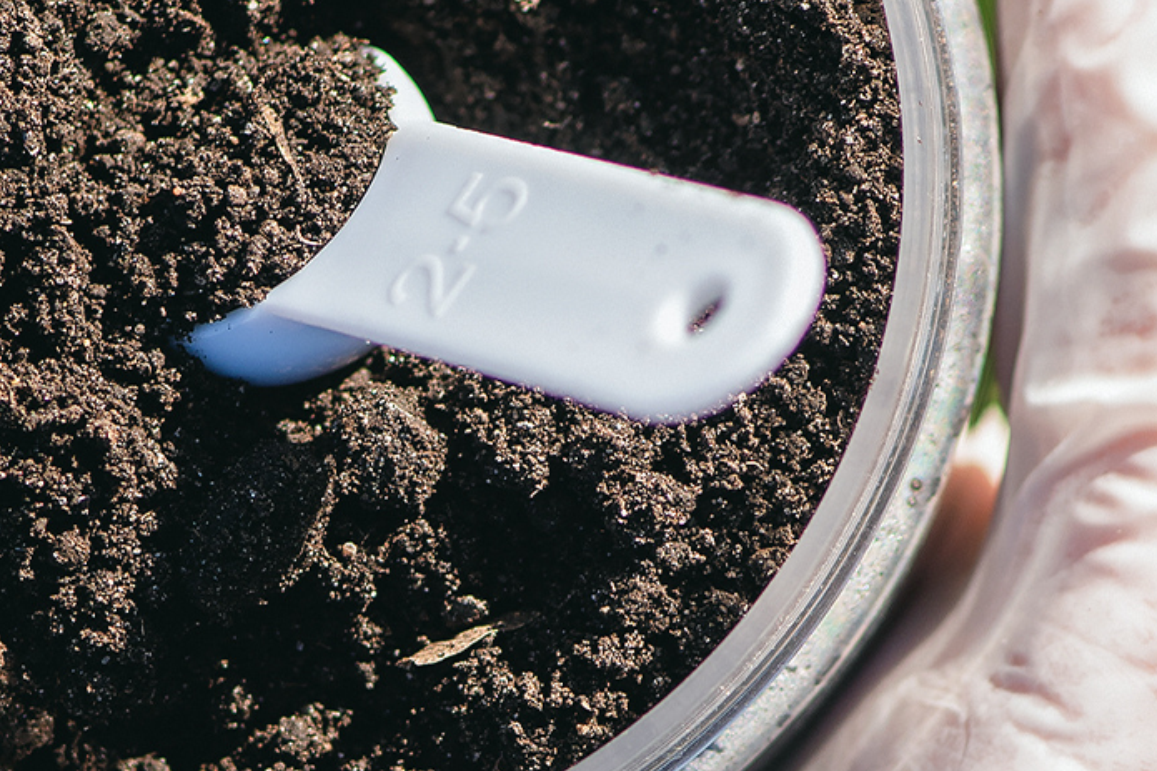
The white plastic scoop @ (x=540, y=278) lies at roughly 17cm from the camera.
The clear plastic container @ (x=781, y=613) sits 18cm from the camera.
